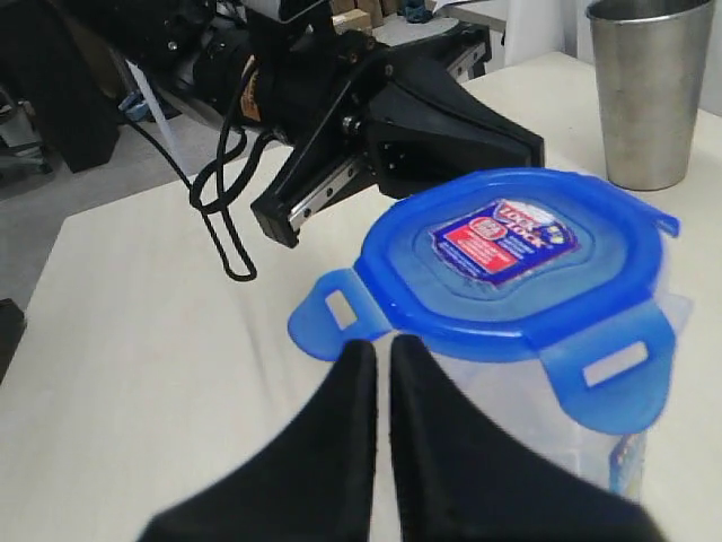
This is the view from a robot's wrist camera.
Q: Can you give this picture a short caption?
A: Blue-lidded container on a white table
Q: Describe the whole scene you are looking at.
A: A clear plastic container with a blue lid and a red and blue label stands on a pale tabletop, with your own dark gripper fingers at the bottom of the view. Behind it are a black robotic gripper with a looped cable and a silver metal cup. The background on the left is dark and cluttered.
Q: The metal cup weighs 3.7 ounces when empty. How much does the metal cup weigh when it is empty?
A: The metal cup weighs 3.7 ounces when empty.
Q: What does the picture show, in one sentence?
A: A clear container with a blue clip-on lid stands on a white table in front of a black robotic gripper, with a metal cup behind it.
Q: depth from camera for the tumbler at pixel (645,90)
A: About 43.1 centimeters from the camera.
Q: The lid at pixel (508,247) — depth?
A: Roughly 17.1 centimeters from the viewpoint.
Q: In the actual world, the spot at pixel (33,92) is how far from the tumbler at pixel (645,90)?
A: Roughly 320.6 centimeters in a straight line.
